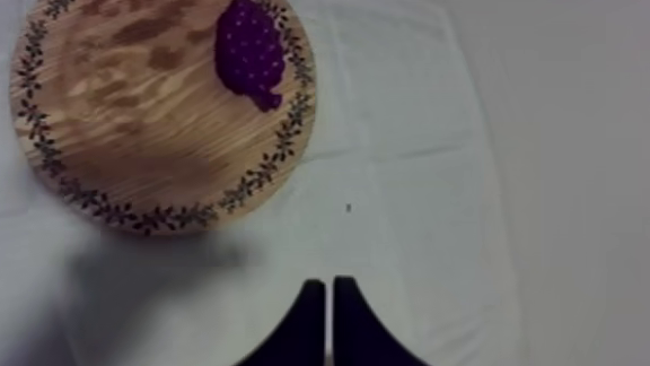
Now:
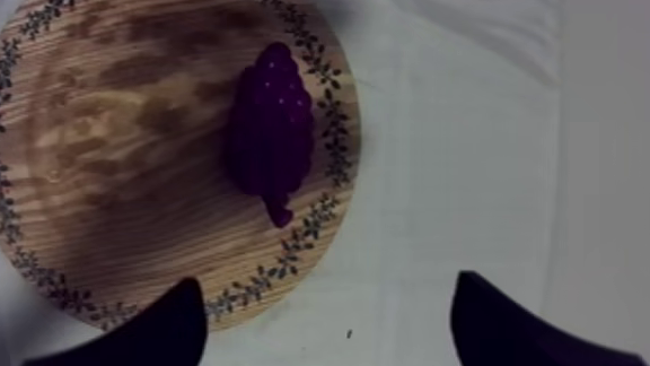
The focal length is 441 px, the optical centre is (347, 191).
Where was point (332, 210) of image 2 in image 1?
[306, 103]
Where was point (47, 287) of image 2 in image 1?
[92, 207]
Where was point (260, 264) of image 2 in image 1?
[264, 152]
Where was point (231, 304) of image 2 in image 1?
[250, 189]
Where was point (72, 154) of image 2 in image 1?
[100, 96]
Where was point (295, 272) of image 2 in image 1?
[292, 154]
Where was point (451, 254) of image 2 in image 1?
[406, 131]
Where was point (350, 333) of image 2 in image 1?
[349, 207]
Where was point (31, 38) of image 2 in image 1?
[53, 18]
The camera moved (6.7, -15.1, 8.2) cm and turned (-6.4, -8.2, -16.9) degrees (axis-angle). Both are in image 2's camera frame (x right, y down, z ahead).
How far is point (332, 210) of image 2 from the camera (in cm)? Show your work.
Match in image 1: (306, 103)
Lens distortion: small
Without the rotation = (306, 103) rotated by (6.4, 8.2, 16.9) degrees = (404, 52)
Disparity in y = 52 - 210 = -158 px
Pixels from centre = 52 - 191 = -139 px
Depth = (focal length × move down - pixels from centre × move ahead) / disparity = (441 × (-15.1) - (-139) × 8.2) / (-158) = (-6659.1 - (-1139.8)) / (-158) = -5519.3 / (-158) = 34.9 cm
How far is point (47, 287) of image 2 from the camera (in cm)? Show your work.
Match in image 1: (92, 207)
Lens distortion: too large to triangulate
Depth ≈ 26.7 cm
